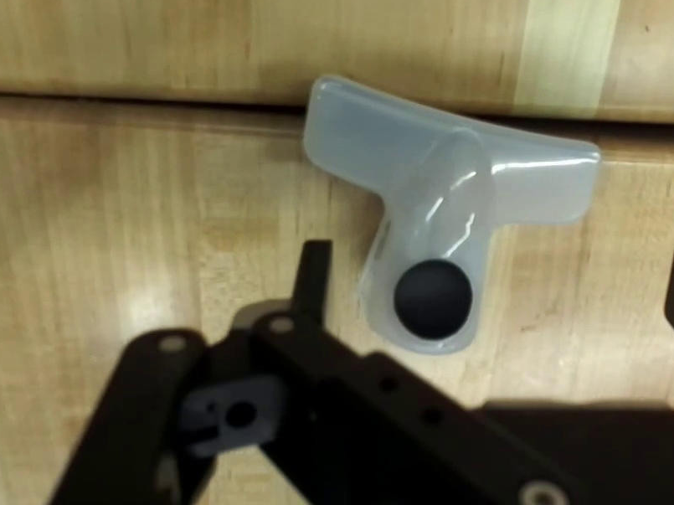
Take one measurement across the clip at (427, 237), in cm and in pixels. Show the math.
Physical span ≈ 6.5 cm
Edges: (399, 346), (459, 115)
Span in pixels = √((459 - 399)² + (346 - 115)²) = 239 px
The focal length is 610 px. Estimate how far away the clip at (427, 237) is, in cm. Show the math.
Depth = focal length × physical span / span in pixels = 610 × 6.5 / 239 = 16.6 cm
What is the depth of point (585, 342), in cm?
22.0
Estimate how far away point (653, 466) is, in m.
0.085
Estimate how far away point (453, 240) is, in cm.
16.4
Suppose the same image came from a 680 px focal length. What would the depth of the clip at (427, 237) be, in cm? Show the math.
Depth = focal length × physical span / span in pixels = 680 × 6.5 / 239 = 18.5 cm
